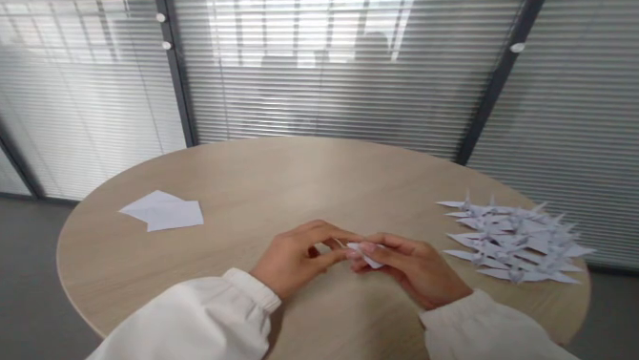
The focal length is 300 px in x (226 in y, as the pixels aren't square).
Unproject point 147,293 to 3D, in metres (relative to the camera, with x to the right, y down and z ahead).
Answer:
(-0.205, 0.181, 0.335)

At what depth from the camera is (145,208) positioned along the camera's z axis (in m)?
0.494

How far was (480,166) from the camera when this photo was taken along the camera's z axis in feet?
3.967

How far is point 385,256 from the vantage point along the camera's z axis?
0.321 metres

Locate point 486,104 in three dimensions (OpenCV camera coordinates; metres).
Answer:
(0.553, -0.335, 1.126)

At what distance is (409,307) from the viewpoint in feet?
1.147

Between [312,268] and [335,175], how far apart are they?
1.345 feet

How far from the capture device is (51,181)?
1.812m

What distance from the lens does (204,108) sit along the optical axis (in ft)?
4.084

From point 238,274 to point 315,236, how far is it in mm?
93

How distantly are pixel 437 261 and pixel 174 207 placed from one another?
0.422 m

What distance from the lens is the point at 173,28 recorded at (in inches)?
40.56

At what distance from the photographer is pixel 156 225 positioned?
45.6 cm

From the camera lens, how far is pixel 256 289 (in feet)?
0.910

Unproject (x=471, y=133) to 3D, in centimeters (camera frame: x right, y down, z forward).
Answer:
(53.7, -22.1, 119.1)
